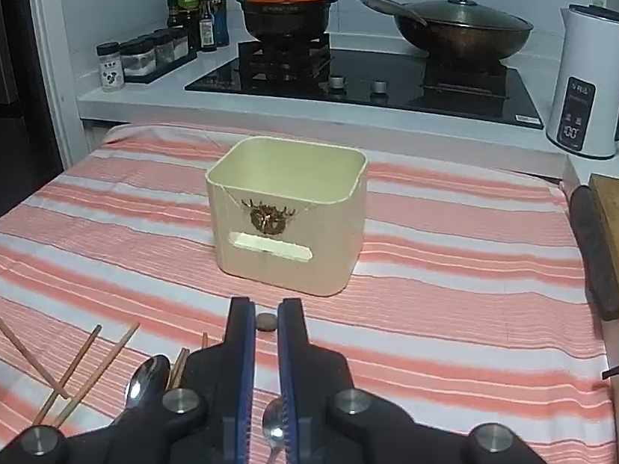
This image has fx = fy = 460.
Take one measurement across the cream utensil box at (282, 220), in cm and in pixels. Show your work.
True size ≈ 18.0 cm
Edge pixels: (274, 285), (293, 140)
Size in the image = √((293 - 274)² + (285 - 140)²) = 146 px
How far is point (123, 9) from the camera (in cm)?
110.3
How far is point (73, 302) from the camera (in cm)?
50.3
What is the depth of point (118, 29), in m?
1.10
